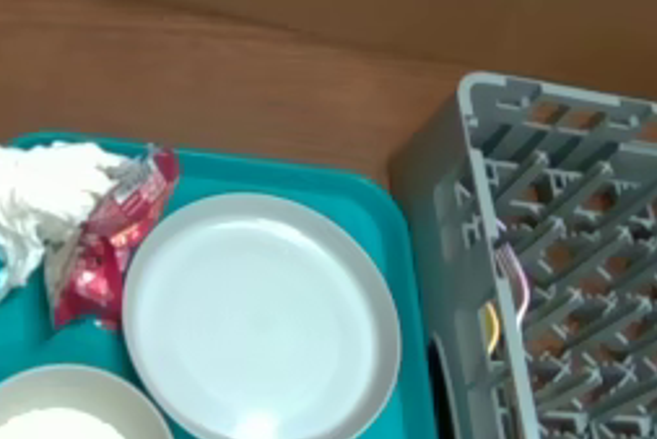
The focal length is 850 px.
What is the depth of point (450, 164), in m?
0.581
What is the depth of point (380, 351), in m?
0.571
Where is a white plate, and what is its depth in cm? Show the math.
Pixel: (260, 313)
Opposite edges: (159, 225), (362, 429)
Apparent span = √((362 - 159)² + (429 - 225)²) = 288 px
Physical span ≈ 18.6 cm
Distance = focal length · physical span / apparent span = 850 · 18.6 / 288 = 54.9 cm
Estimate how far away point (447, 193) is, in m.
0.580
